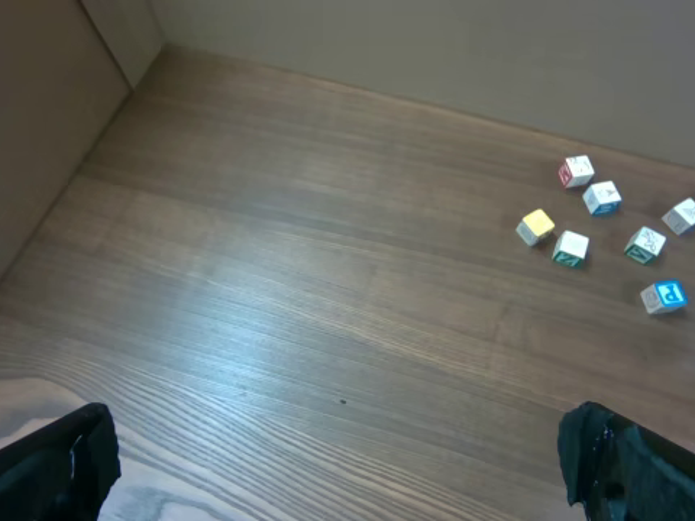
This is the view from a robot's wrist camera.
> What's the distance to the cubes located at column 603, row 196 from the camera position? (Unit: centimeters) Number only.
59.9
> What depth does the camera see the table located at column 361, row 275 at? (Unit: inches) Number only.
23.7
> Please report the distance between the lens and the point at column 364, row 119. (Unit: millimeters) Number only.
713
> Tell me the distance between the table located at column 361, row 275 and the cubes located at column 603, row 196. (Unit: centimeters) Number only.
32.7
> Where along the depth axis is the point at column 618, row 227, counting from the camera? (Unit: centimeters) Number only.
61.8
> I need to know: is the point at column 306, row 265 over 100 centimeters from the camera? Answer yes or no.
no
